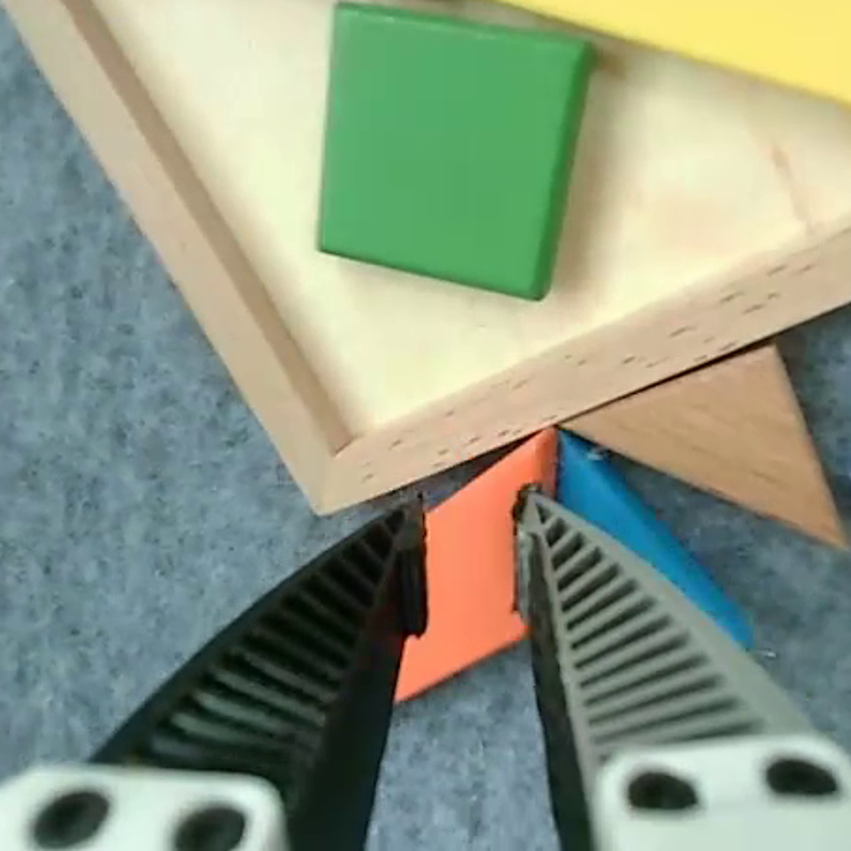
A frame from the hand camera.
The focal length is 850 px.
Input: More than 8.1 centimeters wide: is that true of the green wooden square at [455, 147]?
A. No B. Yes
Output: A
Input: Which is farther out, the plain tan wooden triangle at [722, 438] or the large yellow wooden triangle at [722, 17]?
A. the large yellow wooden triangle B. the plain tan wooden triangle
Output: B
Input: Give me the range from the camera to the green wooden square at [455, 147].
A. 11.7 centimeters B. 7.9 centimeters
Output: A
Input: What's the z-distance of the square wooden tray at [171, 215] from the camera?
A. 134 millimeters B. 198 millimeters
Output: A
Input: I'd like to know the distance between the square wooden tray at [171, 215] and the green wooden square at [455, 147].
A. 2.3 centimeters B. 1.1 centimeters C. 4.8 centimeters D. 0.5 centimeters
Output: C
